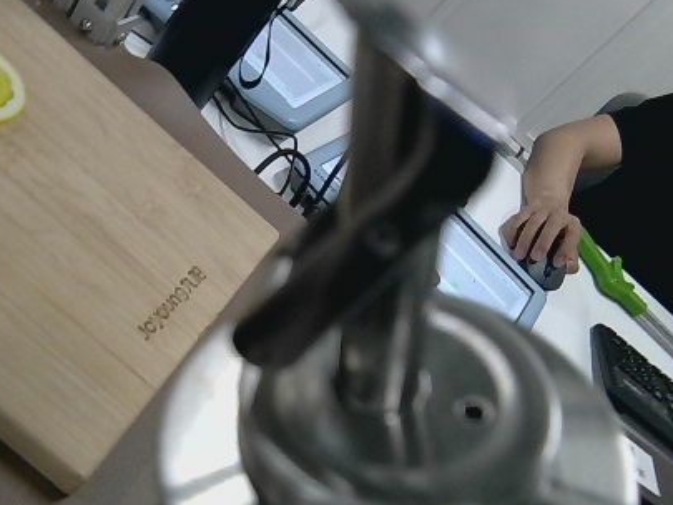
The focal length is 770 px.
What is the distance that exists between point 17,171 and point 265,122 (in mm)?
418

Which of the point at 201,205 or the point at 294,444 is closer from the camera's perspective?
the point at 294,444

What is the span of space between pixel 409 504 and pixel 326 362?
0.031m

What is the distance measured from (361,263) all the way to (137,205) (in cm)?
35.0

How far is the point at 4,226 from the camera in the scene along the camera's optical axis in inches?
14.79

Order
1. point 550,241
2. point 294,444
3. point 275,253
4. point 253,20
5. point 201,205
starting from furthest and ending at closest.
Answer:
point 550,241
point 253,20
point 275,253
point 201,205
point 294,444

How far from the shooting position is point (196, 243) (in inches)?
18.09

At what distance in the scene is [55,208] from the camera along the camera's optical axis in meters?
0.405

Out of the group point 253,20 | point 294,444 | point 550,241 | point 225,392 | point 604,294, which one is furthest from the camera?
point 604,294

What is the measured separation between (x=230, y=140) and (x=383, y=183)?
2.170ft

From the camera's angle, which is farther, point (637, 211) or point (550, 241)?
point (637, 211)

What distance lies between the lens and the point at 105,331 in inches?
14.75

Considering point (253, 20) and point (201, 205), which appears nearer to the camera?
point (201, 205)

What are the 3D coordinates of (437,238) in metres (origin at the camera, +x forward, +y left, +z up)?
(0.120, -0.016, 0.002)

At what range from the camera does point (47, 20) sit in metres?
0.521

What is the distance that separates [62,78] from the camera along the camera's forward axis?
47.8 centimetres

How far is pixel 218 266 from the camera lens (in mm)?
459

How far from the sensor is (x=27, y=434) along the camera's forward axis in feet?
1.038

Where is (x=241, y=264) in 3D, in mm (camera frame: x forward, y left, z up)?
(473, 59, -8)

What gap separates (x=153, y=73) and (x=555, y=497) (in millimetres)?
489

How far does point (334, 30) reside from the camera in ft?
3.660

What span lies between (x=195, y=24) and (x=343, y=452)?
1.919 ft

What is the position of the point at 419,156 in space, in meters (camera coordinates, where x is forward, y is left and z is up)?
(0.112, -0.012, 0.014)
